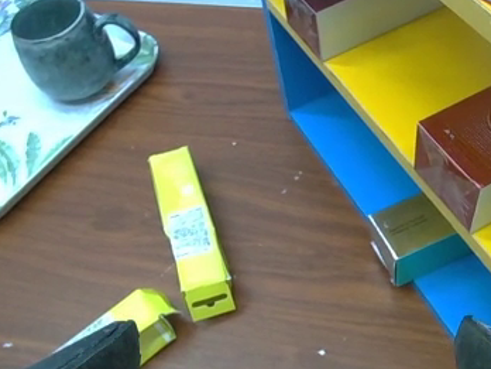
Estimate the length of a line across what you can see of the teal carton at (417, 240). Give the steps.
Physical size: about 6.0 cm
Edges: (398, 202), (432, 270)
Size in pixels = sqrt((432 - 398)^2 + (270 - 202)^2) = 76 px
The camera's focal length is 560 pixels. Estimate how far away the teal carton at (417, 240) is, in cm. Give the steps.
Distance from the camera = focal length * physical size / size in pixels = 560 * 6.0 / 76 = 44.2 cm
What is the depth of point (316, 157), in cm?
54.1
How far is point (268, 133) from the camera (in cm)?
56.7
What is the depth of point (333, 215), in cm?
50.4
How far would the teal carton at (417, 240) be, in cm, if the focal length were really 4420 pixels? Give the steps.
Distance from the camera = focal length * physical size / size in pixels = 4420 * 6.0 / 76 = 348.9 cm
